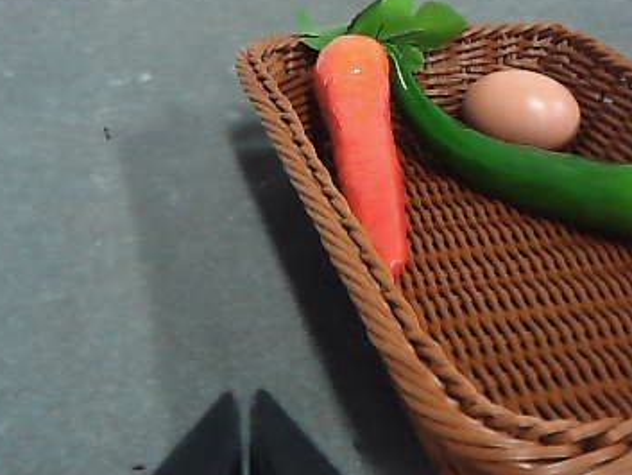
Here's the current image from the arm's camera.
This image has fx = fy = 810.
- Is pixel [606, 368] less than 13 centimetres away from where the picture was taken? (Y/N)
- N.
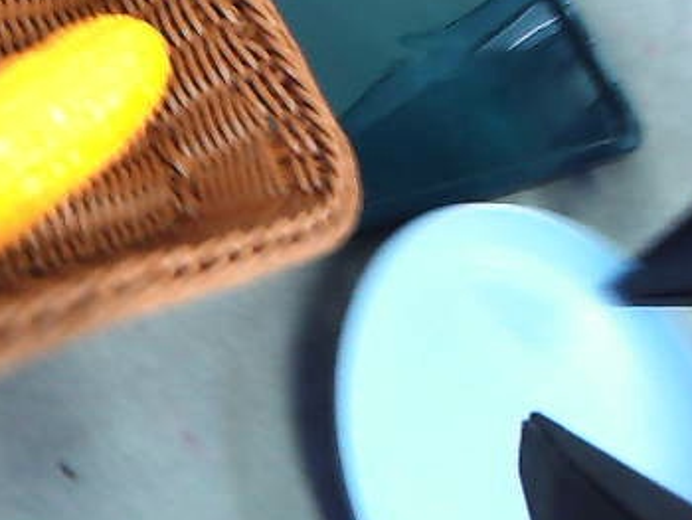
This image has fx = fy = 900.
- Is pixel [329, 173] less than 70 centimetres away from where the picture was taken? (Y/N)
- Y.
